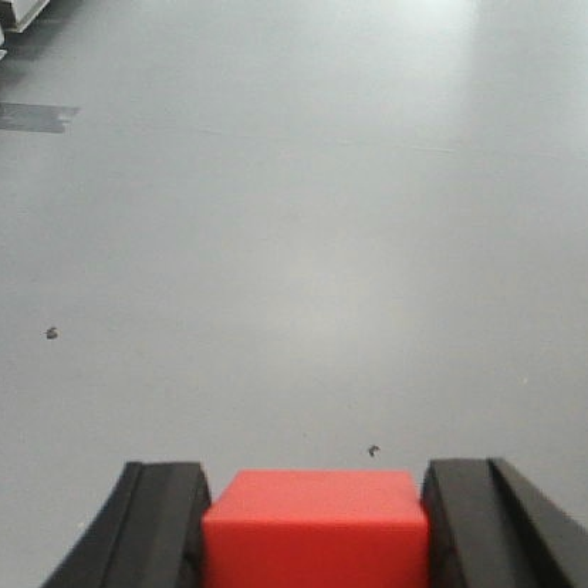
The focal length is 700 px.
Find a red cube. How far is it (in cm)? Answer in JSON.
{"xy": [317, 553], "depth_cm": 10.5}
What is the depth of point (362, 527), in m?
0.104
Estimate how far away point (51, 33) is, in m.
2.349
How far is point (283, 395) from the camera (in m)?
1.366
